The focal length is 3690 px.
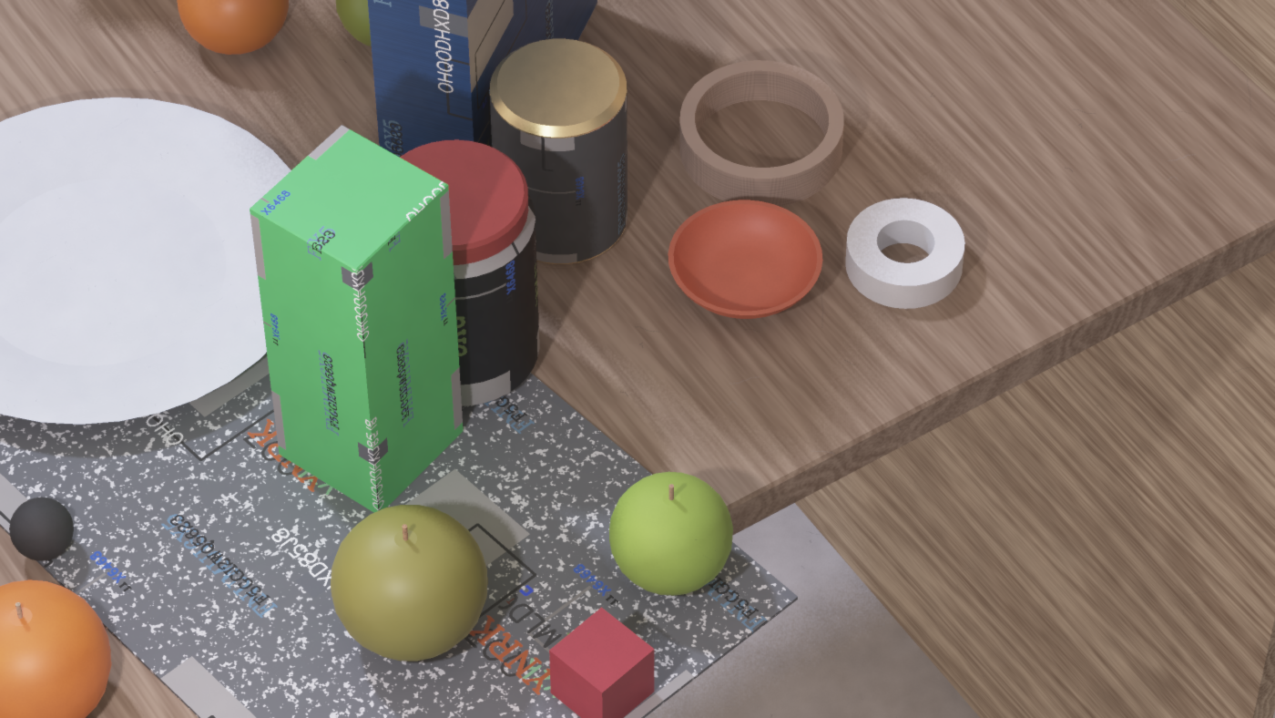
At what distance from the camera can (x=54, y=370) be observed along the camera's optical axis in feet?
6.516

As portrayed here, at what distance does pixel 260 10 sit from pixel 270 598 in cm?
39.1

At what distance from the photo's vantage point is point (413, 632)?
1.825m

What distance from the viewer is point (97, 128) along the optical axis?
2.093 metres

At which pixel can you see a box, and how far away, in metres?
(360, 317), 1.809 metres

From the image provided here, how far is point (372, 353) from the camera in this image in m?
1.836

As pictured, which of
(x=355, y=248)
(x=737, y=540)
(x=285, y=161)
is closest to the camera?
(x=355, y=248)

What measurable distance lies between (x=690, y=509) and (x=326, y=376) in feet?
0.644

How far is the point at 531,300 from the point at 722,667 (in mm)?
1007

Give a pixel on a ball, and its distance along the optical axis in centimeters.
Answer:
[41, 528], 188.8 centimeters

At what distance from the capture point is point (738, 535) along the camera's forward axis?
299.1 cm

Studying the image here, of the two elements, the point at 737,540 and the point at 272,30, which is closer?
the point at 272,30

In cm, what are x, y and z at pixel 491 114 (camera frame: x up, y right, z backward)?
(13.2, -7.9, -199.3)

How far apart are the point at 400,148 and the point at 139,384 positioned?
7.71 inches

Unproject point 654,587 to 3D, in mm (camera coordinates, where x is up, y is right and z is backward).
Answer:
(-116, 9, -1871)

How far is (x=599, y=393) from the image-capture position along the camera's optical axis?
1.987m

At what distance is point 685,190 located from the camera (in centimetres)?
208.2

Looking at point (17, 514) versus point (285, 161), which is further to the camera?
point (285, 161)

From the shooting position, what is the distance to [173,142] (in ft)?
6.848
